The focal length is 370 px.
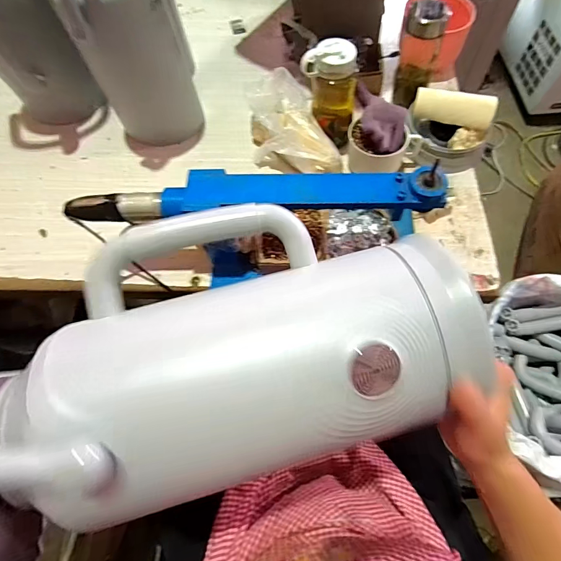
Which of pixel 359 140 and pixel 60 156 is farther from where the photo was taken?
pixel 60 156

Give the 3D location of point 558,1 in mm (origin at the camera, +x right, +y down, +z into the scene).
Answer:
(1090, -1093, 1270)

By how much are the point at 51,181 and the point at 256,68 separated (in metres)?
0.513

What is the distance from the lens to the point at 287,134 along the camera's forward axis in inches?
25.90

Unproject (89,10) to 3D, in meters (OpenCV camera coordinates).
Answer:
(-0.261, -0.376, 0.514)

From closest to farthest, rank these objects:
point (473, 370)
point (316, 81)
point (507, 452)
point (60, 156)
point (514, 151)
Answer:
point (473, 370)
point (507, 452)
point (316, 81)
point (60, 156)
point (514, 151)

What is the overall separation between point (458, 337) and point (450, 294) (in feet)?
0.106

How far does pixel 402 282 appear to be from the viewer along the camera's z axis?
28.6 cm

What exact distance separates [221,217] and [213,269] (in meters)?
0.315

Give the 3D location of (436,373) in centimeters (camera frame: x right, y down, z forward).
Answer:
(11.8, 6.9, 26.9)

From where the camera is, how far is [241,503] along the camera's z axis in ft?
1.682

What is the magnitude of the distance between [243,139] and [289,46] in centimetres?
28.9

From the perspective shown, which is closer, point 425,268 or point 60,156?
point 425,268

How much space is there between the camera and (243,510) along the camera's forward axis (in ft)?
1.659

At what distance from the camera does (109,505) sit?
256mm

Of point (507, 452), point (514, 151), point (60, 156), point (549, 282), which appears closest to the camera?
point (507, 452)

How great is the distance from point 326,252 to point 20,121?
727 mm

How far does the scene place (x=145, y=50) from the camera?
599 millimetres

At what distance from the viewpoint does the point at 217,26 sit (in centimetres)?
89.0

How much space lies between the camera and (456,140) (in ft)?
2.172

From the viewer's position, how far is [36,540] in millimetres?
326

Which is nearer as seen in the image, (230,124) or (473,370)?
(473,370)

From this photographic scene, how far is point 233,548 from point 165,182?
60.5 centimetres
